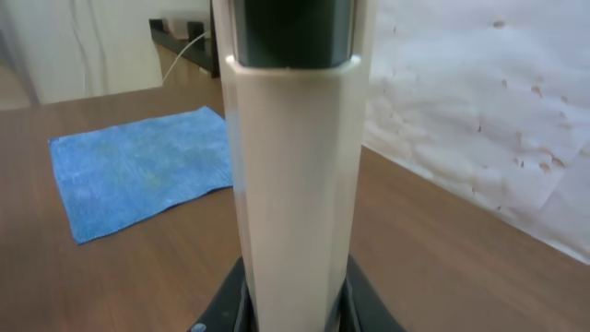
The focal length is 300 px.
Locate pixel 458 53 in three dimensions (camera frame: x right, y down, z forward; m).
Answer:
(0.241, -0.167, 0.436)

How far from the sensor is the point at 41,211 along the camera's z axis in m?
0.392

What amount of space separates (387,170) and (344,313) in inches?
19.15

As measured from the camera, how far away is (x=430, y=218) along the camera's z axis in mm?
438

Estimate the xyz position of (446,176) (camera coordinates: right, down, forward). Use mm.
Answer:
(255, 15, 499)

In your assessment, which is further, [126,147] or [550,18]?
[126,147]

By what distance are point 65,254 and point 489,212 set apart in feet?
1.877

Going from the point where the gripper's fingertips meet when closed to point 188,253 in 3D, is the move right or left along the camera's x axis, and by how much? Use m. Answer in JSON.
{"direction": "left", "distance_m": 0.123}

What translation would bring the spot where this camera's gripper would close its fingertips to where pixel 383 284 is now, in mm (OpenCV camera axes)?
(102, 100, 238)

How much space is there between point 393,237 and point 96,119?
613 millimetres

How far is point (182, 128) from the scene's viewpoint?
23.88 inches

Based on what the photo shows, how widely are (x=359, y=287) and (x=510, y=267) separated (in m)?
0.396

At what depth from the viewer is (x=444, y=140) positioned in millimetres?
484

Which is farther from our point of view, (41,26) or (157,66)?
(157,66)

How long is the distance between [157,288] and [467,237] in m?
0.394

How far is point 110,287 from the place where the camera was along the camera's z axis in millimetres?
310

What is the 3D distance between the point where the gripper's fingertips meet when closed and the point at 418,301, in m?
0.284

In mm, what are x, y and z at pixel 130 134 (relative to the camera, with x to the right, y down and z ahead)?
(-310, -64, 574)

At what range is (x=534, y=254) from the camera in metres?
0.392

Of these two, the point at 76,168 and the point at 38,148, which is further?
the point at 38,148

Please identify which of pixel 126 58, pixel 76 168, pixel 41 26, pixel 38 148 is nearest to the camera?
pixel 76 168

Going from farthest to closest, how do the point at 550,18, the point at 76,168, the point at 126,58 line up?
1. the point at 126,58
2. the point at 76,168
3. the point at 550,18

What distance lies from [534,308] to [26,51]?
5.624 feet

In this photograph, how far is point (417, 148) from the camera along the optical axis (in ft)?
1.725

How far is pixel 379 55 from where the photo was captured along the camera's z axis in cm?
53.3

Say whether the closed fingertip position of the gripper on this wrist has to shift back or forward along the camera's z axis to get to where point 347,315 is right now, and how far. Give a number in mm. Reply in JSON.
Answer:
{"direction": "back", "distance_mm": 24}

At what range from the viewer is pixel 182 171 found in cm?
48.4
